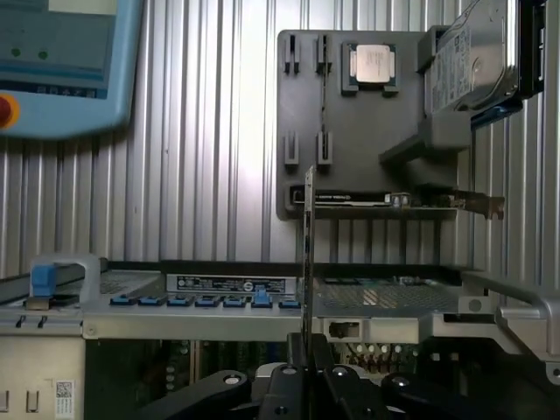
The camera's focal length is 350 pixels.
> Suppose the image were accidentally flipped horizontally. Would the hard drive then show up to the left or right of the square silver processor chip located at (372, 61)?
left
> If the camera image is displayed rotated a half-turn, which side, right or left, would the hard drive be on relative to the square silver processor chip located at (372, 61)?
left
